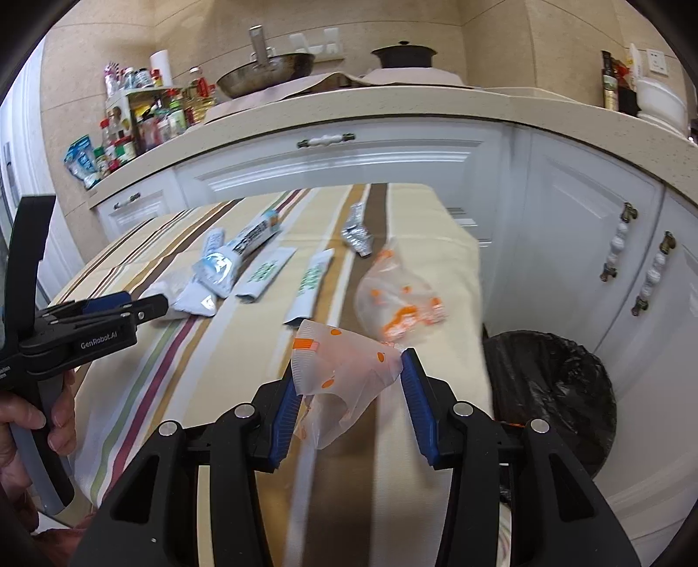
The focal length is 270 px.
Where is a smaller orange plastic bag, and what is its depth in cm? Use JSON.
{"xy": [393, 302], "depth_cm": 15.7}
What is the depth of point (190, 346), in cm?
18.2
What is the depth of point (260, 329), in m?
0.190
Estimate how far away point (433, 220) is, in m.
0.298
